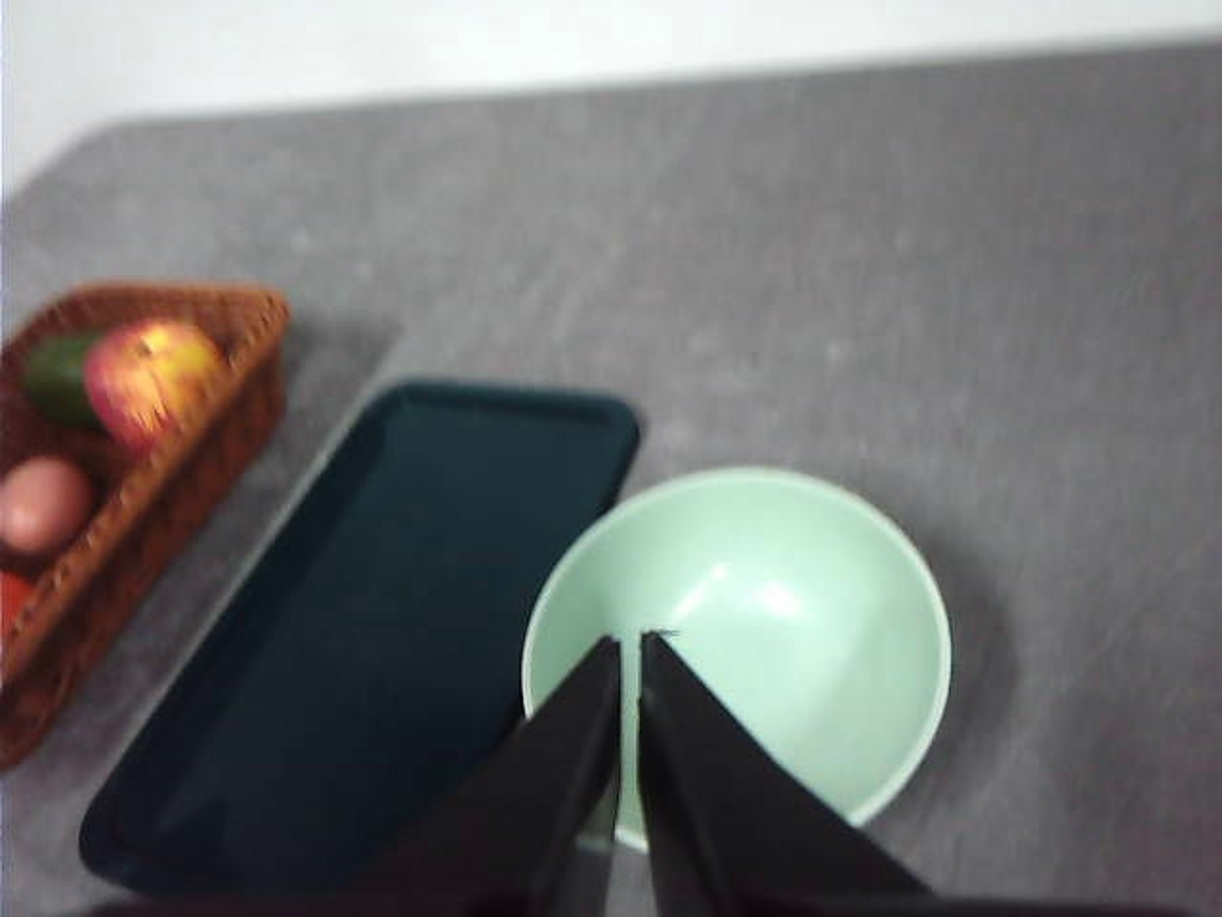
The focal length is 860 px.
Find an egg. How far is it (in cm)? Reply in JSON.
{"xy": [44, 491], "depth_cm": 44.2}
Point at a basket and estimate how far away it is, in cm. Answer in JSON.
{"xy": [159, 495], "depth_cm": 42.2}
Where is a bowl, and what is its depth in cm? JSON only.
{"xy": [791, 593], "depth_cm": 34.0}
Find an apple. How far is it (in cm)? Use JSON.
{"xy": [149, 367], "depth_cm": 43.6}
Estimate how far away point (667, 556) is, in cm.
34.6
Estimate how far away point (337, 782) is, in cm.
33.9
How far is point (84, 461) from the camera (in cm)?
51.2
